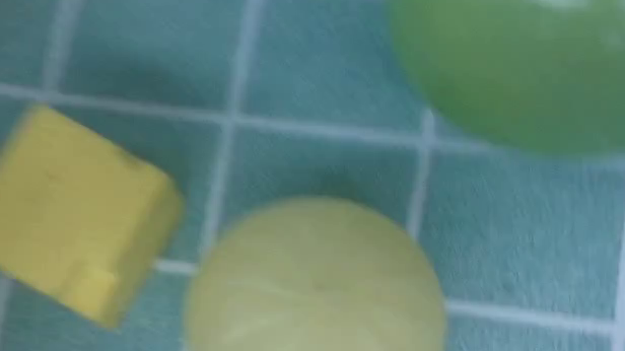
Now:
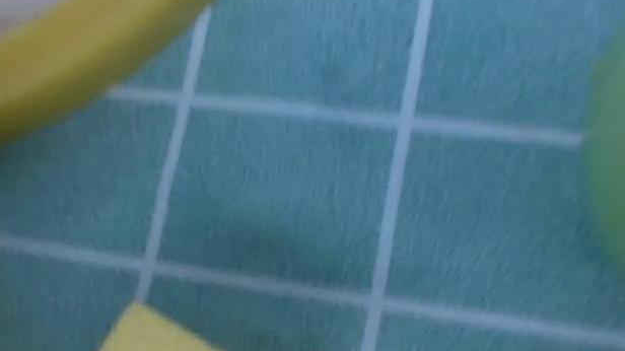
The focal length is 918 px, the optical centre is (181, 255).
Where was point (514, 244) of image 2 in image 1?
[337, 72]
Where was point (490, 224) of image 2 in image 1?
[319, 56]
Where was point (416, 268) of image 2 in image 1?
[262, 92]
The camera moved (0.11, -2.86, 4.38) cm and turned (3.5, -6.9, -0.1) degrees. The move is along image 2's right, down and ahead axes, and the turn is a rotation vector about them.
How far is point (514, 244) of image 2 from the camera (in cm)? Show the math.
In image 1: (337, 72)
Lens distortion: small
Corrected for the turn = (337, 72) rotated by (-3.5, 6.9, 0.1) degrees = (452, 126)
Parallax in y = 126 - 244 = -118 px
Pixels from centre = 126 - 255 = -129 px
Depth = (focal length · move down - pixels from centre · move ahead) / parallax = (918 · (-2.86) - (-129) · 4.38) / (-118) = (-2625.48 - (-565.02)) / (-118) = -2060.46 / (-118) = 17.5 cm
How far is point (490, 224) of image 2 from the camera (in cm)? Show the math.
In image 1: (319, 56)
Lens distortion: small
Corrected for the turn = (319, 56) rotated by (-3.5, 6.9, 0.1) degrees = (433, 110)
Parallax in y = 110 - 224 = -114 px
Pixels from centre = 110 - 255 = -145 px
Depth = (focal length · move down - pixels from centre · move ahead) / parallax = (918 · (-2.86) - (-145) · 4.38) / (-114) = (-2625.48 - (-635.1)) / (-114) = -1990.38 / (-114) = 17.5 cm
